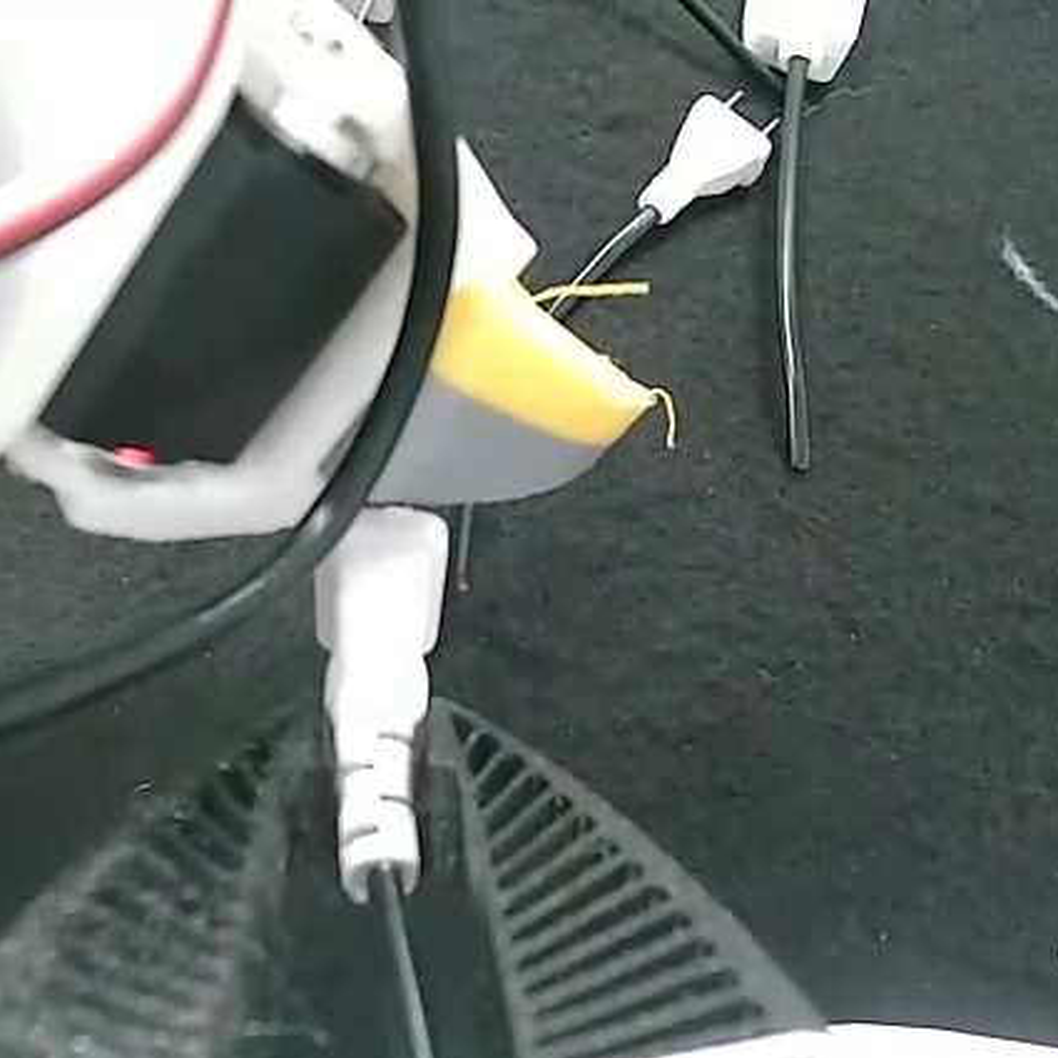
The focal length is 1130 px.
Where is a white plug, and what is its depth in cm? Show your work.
Location: (718, 155)
Endpoints: (672, 149), (736, 187)
Span in pixels = √((736 − 672)² + (187 − 149)²) = 74 px
Physical span ≈ 1.9 cm
Depth = focal length × physical span ÷ span in pixels = 1130 × 1.9 ÷ 74 = 29.0 cm
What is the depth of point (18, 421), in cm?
9.1
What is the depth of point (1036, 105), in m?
0.338
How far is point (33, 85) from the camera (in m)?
0.083
